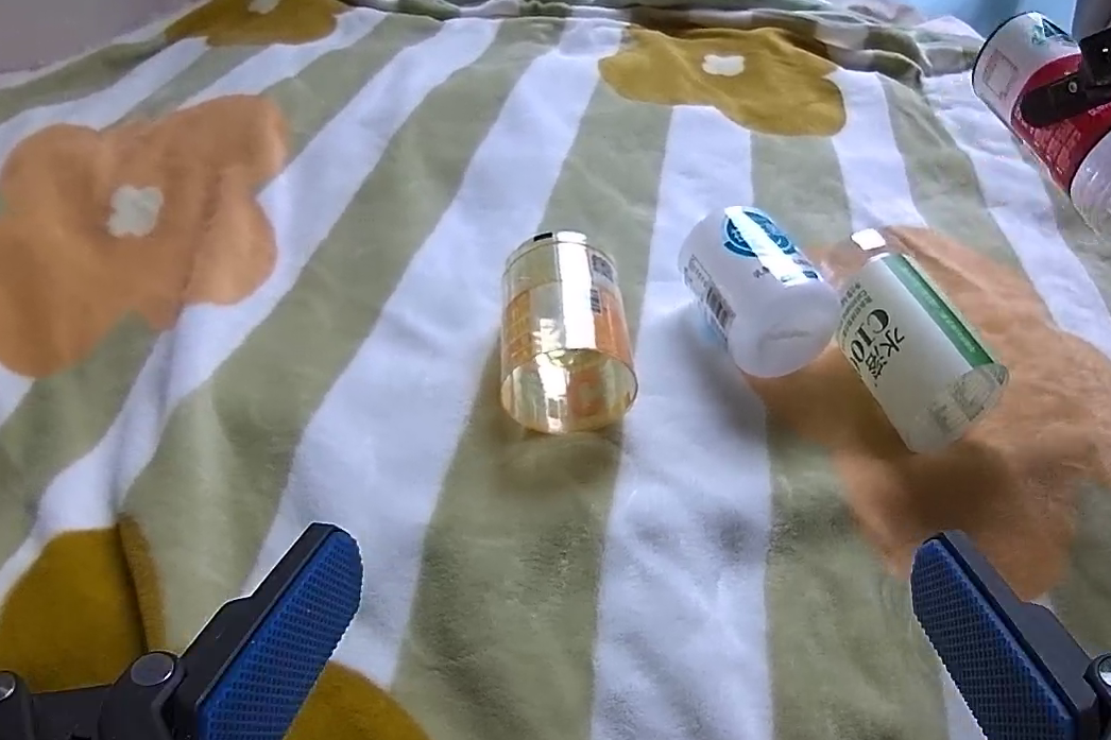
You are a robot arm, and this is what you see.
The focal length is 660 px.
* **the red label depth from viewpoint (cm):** 25.6
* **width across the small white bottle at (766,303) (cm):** 5.7
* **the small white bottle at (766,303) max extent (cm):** 9.1
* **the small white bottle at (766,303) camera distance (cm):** 29.8
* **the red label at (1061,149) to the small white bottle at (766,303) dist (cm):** 16.7
